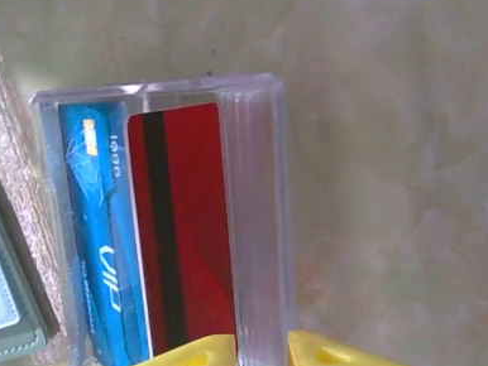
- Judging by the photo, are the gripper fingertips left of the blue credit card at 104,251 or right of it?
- Right.
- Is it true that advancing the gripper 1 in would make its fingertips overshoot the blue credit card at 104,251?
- Nope.
